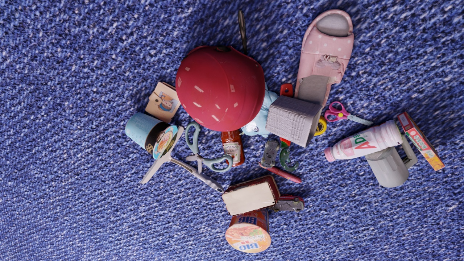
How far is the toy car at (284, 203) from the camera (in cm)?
108.1
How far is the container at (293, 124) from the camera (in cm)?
83.6
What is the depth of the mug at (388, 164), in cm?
91.1
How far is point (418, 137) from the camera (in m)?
0.84
